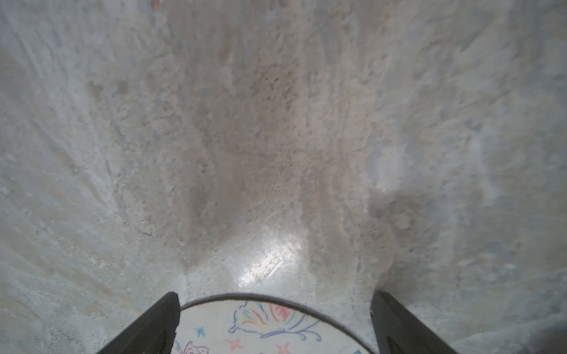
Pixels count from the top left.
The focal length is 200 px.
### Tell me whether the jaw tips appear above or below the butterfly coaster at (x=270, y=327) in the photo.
Above

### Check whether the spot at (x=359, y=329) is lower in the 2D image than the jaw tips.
Yes

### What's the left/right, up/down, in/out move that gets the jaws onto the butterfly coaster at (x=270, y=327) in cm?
Left by 0.4 centimeters, down by 3.2 centimeters, forward by 0.5 centimeters

